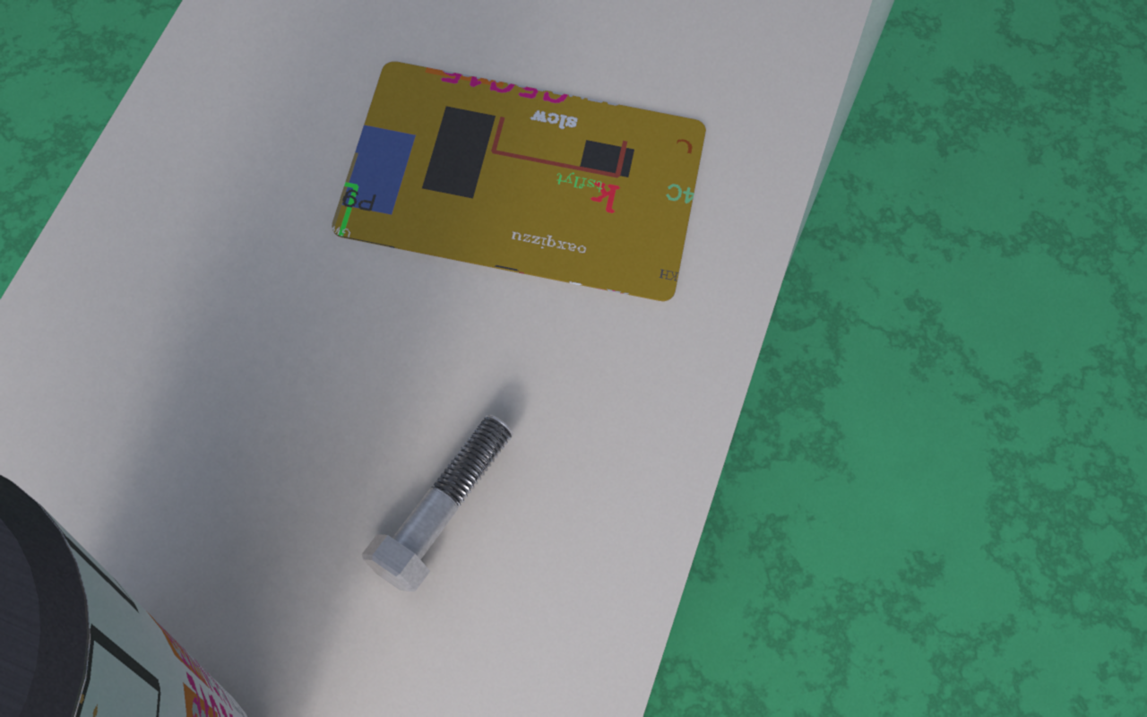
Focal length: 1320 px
1. The card seen at (523,180) — depth?
A. 33.3 centimetres
B. 143.4 centimetres
C. 69.1 centimetres
D. 297.2 centimetres
A
2. Could you estimate how far the surface at (786,315) is from the camera?
A. 47.5 centimetres
B. 100.3 centimetres
B
3. Which is closer: the surface at (735,16), the surface at (199,633)?
A. the surface at (199,633)
B. the surface at (735,16)
A
4. is the bolt seen at (435,509) closer than 10 centimetres to the camera
A. No
B. Yes
A
